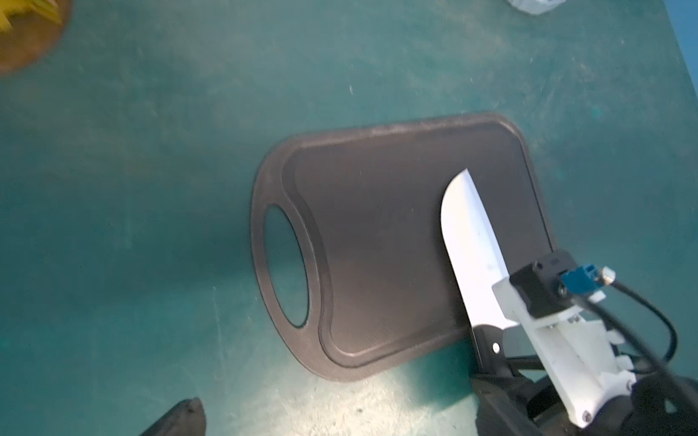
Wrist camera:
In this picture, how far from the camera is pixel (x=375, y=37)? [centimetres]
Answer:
Depth: 29 centimetres.
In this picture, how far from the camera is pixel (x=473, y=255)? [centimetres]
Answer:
Depth: 27 centimetres.
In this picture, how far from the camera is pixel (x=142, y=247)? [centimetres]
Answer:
Depth: 20 centimetres.
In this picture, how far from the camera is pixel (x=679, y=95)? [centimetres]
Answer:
Depth: 42 centimetres.
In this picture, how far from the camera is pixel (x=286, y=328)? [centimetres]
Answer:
Depth: 22 centimetres.
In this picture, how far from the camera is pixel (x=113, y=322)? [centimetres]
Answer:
Depth: 19 centimetres.
